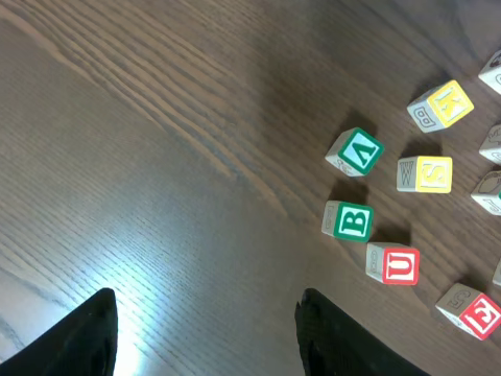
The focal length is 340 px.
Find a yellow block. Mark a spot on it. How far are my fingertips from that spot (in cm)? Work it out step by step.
Where the fingertips would meet: pixel (201, 308), depth ≈ 9.5 cm
Yellow block: pixel (451, 104), depth ≈ 28.1 cm
Ahead = object depth - fingertip depth = 28.1 - 9.5 = 18.6 cm
Right of the fingertips ≈ 20.7 cm
Down from the fingertips ≈ -10.4 cm
Total distance = √(ahead² + right² + down²) = √(18.6² + 20.7² + (-10.4)²) = 29.7 cm
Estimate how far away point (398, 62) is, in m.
0.311
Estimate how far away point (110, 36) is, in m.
0.313
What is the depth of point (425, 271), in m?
0.311
